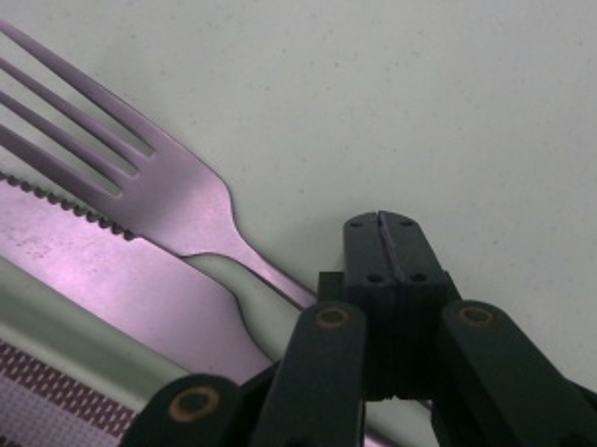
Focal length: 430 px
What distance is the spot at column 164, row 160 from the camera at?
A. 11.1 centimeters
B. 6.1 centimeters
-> A. 11.1 centimeters
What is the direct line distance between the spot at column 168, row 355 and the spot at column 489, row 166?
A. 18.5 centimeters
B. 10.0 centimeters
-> B. 10.0 centimeters
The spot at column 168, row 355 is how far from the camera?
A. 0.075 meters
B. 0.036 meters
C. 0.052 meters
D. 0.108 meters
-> D. 0.108 meters
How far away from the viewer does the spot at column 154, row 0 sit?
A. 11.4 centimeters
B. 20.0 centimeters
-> A. 11.4 centimeters
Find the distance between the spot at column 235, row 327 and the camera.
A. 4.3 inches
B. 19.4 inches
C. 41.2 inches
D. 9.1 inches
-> A. 4.3 inches
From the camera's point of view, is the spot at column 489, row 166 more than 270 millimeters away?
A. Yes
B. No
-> B. No
